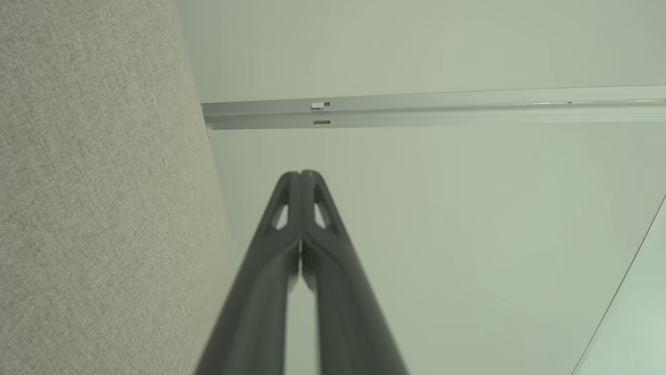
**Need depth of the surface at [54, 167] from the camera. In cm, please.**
17.1cm

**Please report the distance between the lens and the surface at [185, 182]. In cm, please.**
33.1cm

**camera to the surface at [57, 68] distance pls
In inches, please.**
6.8in

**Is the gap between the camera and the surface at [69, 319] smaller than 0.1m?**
nope

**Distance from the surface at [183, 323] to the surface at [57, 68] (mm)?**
245mm

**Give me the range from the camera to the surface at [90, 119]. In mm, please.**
199mm

